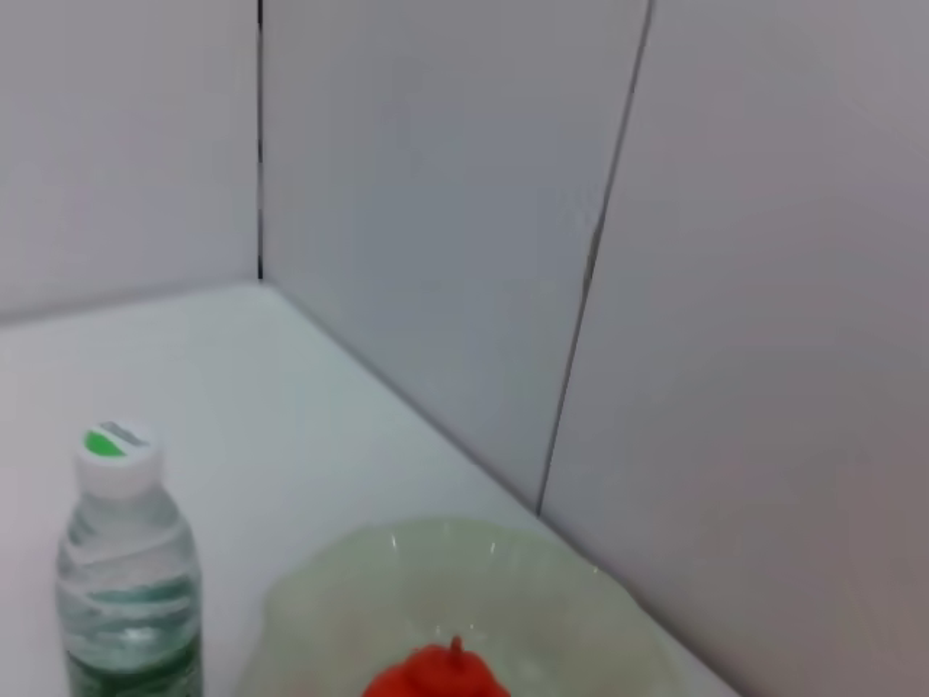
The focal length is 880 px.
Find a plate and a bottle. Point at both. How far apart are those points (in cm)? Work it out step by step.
Plate: at (479, 583), depth ≈ 49.9 cm
Bottle: at (128, 583), depth ≈ 35.5 cm
Gap across the image ≈ 14.7 cm
Depth gap = 49.9 − 35.5 = 14.4 cm
Total distance = √(gap across the image² + depth gap²) = √(14.7² + 14.4²) = 20.6 cm
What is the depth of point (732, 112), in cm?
41.4
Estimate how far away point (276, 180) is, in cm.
78.6
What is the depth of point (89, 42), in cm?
67.2
